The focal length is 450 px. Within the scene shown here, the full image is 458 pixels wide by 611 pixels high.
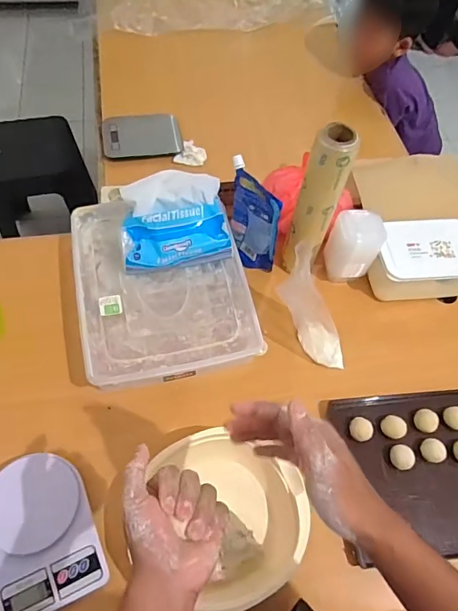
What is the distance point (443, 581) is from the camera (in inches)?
13.18

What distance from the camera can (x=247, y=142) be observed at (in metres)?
1.102

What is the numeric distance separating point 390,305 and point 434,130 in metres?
0.813

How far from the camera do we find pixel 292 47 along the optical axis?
1.317 meters

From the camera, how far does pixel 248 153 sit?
108.2 cm

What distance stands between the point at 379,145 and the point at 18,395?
3.380ft

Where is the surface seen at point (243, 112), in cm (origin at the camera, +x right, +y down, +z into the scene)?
(3.6, -49.4, 115.8)

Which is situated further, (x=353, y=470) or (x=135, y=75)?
(x=135, y=75)

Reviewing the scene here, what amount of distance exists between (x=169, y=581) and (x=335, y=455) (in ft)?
0.541

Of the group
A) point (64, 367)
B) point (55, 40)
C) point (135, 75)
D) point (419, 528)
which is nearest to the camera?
point (419, 528)

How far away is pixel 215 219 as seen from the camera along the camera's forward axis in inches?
29.55

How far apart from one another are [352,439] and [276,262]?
35.0cm

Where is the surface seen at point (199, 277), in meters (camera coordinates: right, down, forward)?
(-0.052, -0.049, 0.793)

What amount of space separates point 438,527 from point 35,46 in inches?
99.79

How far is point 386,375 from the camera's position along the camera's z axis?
0.805 m

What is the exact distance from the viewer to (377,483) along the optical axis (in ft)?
2.298

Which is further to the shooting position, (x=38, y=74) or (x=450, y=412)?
(x=38, y=74)

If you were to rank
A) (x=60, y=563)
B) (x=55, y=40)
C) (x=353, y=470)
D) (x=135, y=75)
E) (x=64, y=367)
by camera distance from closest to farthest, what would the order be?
1. (x=353, y=470)
2. (x=60, y=563)
3. (x=64, y=367)
4. (x=135, y=75)
5. (x=55, y=40)

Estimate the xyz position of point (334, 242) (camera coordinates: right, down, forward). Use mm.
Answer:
(193, -115, 825)

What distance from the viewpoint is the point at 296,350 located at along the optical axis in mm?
805

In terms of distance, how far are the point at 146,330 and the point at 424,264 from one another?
1.648 feet

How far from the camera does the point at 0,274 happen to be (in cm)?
76.7

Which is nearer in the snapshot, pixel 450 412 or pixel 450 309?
pixel 450 412
